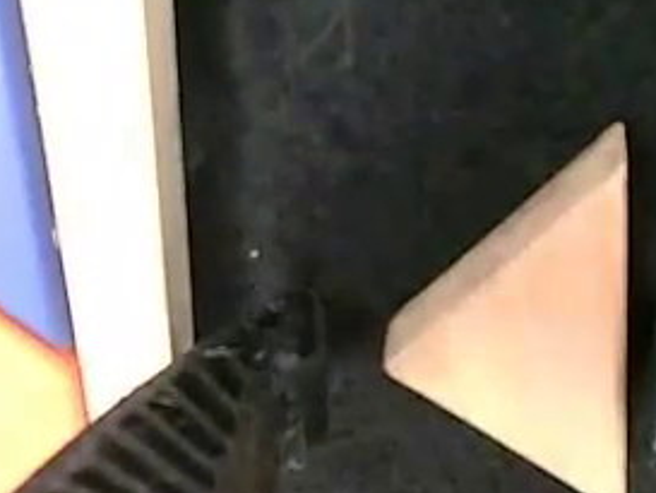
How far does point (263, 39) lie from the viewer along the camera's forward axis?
0.327 ft

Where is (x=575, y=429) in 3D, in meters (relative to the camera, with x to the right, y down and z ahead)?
(0.028, 0.020, 0.122)

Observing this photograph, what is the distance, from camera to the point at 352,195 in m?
0.111

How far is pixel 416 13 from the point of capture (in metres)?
0.096

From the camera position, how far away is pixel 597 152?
10.2cm

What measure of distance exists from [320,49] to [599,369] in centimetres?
4.6

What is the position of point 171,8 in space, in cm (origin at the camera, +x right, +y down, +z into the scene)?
(-1.4, -2.2, 9.9)

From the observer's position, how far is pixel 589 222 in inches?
4.03

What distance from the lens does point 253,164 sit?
0.109 metres

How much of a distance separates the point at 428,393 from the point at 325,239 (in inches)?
0.83

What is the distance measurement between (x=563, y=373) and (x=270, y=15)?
4.9cm

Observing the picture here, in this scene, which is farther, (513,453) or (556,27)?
(513,453)

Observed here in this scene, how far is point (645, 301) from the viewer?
116 mm

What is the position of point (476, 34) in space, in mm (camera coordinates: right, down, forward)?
(13, -19, 97)

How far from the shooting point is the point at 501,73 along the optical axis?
3.91 inches

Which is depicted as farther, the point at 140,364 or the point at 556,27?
the point at 140,364

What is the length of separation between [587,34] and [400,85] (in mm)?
18

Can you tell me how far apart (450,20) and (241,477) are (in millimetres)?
46

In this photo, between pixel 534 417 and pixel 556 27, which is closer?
pixel 556 27

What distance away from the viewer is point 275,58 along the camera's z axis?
0.332 ft
